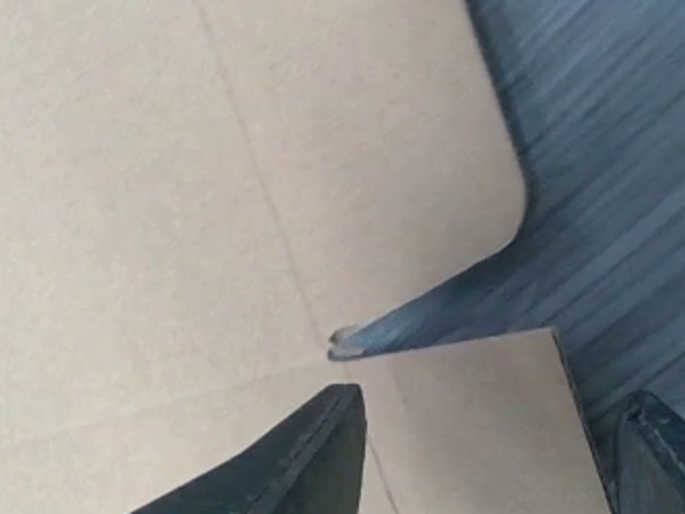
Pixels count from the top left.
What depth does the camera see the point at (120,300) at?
Roughly 21.0 centimeters.
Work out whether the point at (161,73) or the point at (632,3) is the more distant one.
The point at (161,73) is further.
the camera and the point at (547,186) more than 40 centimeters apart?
no
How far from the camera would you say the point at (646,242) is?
It's about 14.2 centimeters away.
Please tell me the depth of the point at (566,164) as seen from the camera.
Around 14.7 centimeters.
